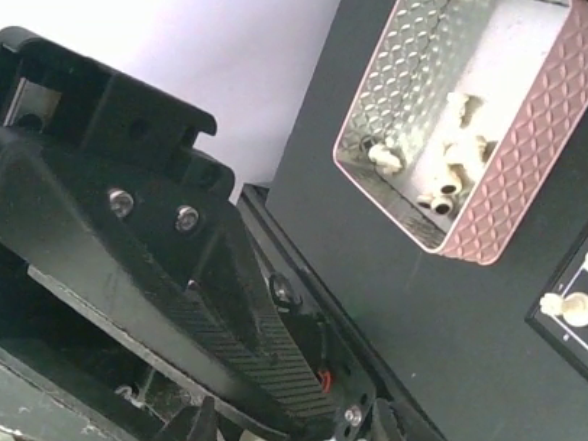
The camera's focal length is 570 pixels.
[INFO] distance from camera to the surface at (231,398): 9.9 centimeters
[INFO] the surface at (372,314) camera distance: 48.7 centimeters
[INFO] the surface at (399,383) camera depth: 44.6 centimeters
[INFO] camera-to-surface at (313,307) distance: 55.5 centimeters
[INFO] depth diff the surface at (316,31) - the surface at (433,19): 25.0 centimeters
[INFO] lens-to-surface at (370,221) distance: 51.5 centimeters
